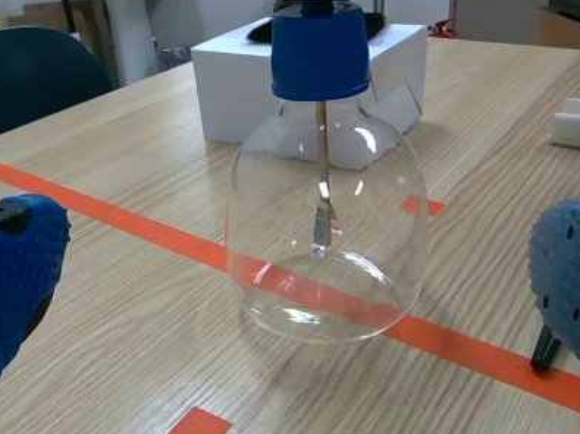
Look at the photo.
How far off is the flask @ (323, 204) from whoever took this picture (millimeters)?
222 mm.
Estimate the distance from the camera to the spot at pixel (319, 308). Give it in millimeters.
234 mm.
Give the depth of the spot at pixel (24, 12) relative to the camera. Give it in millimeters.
2092 mm.
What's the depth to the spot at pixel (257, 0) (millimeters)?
2603 mm.
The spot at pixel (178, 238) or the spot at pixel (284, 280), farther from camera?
The spot at pixel (178, 238).
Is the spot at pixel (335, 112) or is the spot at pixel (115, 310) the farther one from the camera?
The spot at pixel (115, 310).
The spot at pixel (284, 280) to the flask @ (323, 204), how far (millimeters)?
35 mm.
